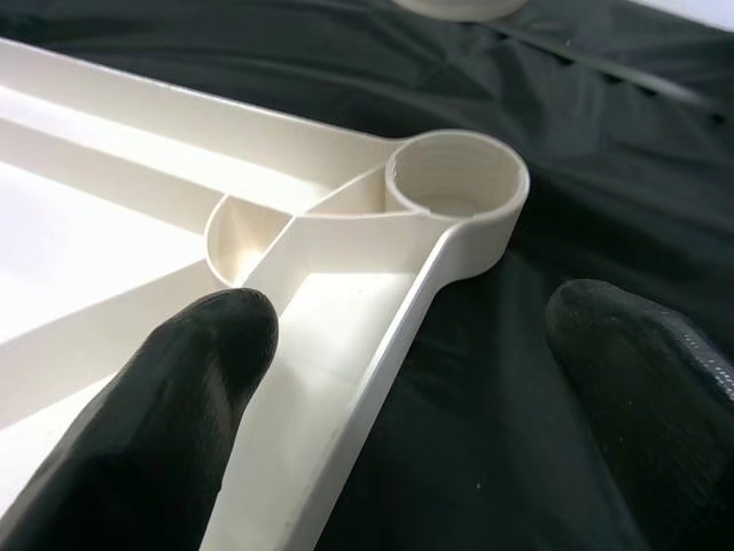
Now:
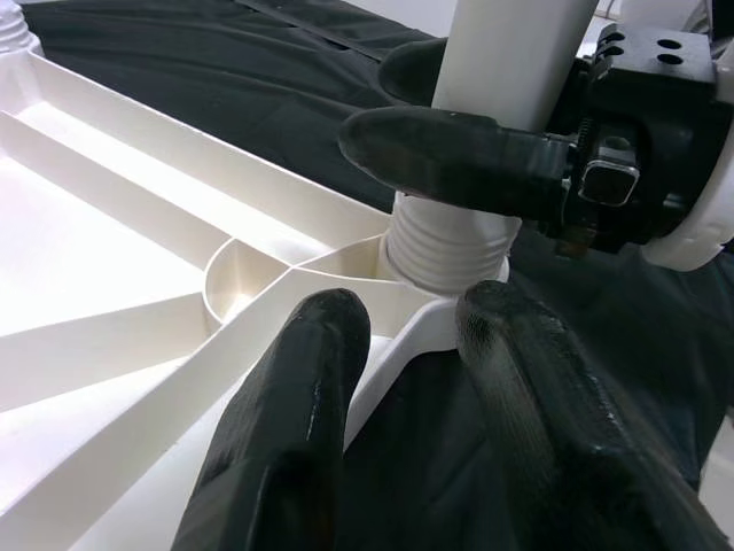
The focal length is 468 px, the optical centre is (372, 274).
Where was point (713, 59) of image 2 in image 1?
out of view
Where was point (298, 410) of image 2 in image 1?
on the gripper
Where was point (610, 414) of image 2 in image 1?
on the gripper
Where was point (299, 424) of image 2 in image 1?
on the gripper
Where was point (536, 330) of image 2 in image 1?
on the gripper
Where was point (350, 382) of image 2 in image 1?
on the gripper
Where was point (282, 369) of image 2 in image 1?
on the gripper
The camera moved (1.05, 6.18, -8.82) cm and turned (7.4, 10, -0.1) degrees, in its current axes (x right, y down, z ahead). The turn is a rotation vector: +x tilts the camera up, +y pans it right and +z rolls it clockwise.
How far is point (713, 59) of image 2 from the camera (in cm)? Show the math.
Same point in image 1: out of view, so can't triangulate
Estimated depth ≈ 11.4 cm
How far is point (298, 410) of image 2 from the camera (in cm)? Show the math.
Same point in image 1: it moves with the camera, so can't triangulate
Estimated depth ≈ 6.0 cm
